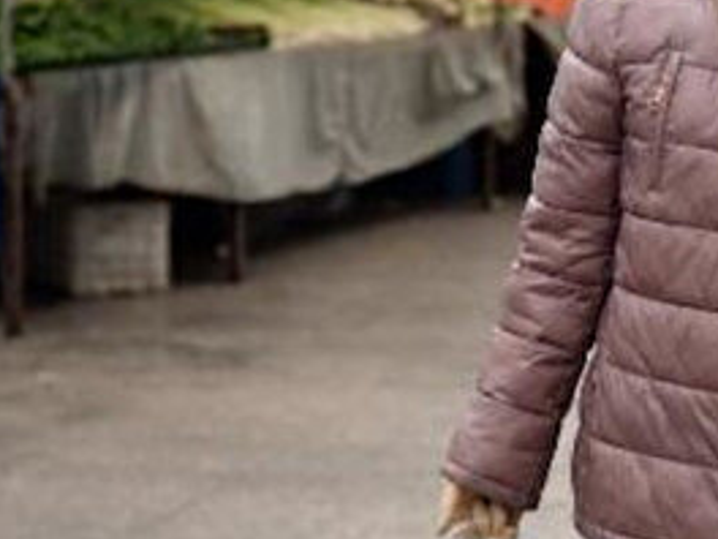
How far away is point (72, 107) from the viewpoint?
10.1 metres

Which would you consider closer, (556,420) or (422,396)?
(556,420)

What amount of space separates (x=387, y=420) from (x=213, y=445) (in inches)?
26.1

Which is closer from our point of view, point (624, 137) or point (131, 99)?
point (624, 137)

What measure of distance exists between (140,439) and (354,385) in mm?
1111

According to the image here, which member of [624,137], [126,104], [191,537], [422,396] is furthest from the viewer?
[126,104]

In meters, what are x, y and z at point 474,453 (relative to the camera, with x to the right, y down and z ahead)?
(0.15, 0.24, 3.34)

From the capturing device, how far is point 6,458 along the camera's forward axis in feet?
25.3

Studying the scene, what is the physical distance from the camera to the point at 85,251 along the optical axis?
10.4 meters

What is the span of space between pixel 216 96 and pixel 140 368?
6.79 ft

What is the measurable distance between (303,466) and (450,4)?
628 cm

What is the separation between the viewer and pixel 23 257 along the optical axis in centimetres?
1018

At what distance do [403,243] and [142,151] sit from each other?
2325 mm

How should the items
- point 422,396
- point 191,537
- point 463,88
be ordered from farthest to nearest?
1. point 463,88
2. point 422,396
3. point 191,537

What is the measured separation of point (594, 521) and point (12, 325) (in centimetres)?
652

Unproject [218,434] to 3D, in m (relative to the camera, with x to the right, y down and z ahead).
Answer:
(-0.44, 0.52, 8.08)

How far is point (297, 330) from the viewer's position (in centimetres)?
992

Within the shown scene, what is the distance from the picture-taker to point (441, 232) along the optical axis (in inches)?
505

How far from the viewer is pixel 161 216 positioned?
10.7 m

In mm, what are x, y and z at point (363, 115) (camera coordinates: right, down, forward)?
(20, -745, 12315)

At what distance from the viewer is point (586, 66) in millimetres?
3242

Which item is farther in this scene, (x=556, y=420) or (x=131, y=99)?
(x=131, y=99)

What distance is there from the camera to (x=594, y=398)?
10.8ft
